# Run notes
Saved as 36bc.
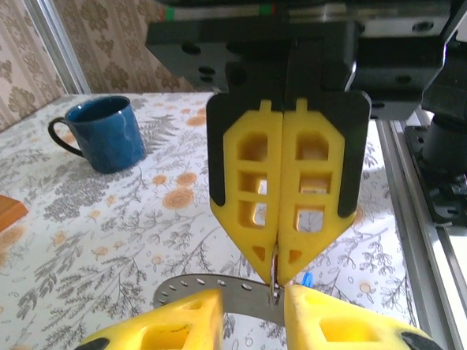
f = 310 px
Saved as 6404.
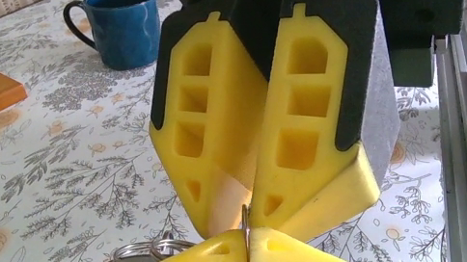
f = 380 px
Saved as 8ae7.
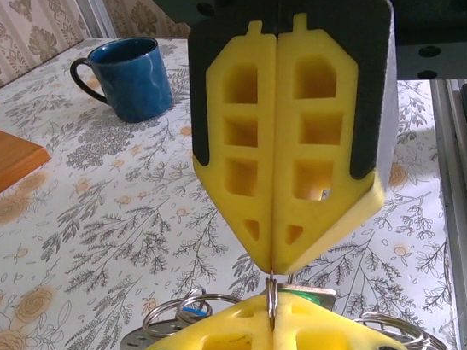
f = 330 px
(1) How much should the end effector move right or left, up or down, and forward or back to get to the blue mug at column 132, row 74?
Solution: 16.8 centimetres left, 2.2 centimetres up and 35.4 centimetres forward
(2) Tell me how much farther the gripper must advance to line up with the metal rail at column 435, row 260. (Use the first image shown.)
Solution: about 15.7 centimetres
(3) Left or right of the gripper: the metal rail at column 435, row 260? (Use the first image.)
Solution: right
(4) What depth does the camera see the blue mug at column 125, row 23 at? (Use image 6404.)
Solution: about 44.5 centimetres
